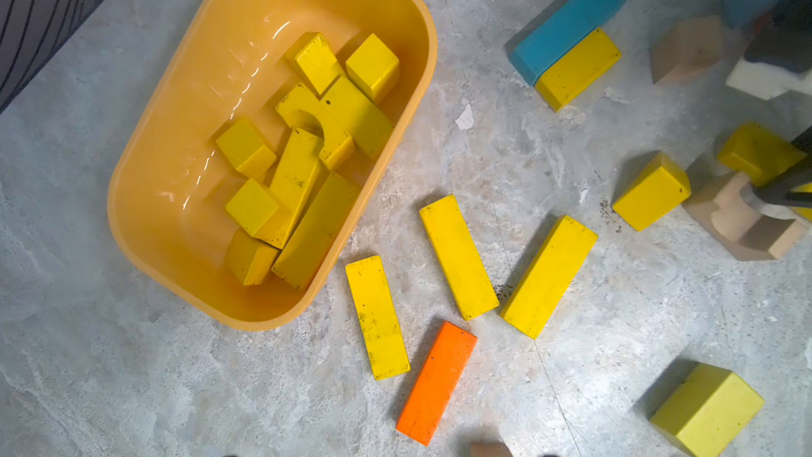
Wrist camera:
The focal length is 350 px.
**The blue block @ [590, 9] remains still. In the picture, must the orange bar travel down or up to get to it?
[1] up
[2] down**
1

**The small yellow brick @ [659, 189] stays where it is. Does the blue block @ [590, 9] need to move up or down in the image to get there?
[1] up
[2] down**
2

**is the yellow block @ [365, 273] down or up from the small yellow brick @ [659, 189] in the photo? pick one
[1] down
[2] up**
1

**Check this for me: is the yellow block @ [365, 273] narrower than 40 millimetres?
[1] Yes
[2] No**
1

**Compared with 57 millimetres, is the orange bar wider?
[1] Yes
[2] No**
2

